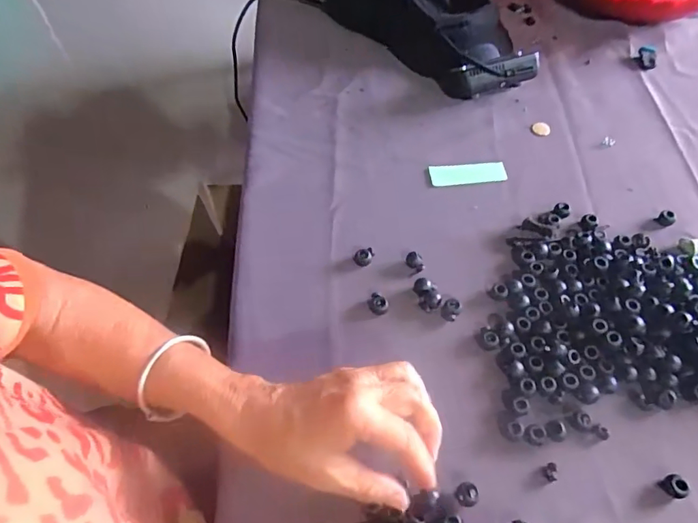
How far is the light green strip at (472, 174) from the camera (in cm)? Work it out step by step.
Edges: (428, 177), (506, 172)
Actual size: about 8.2 cm
Apparent size = sqrt((506 - 428)^2 + (177 - 172)^2) = 78 px
Focal length: about 480 px
Distance = focal length * actual size / apparent size = 480 * 8.2 / 78 = 50.5 cm
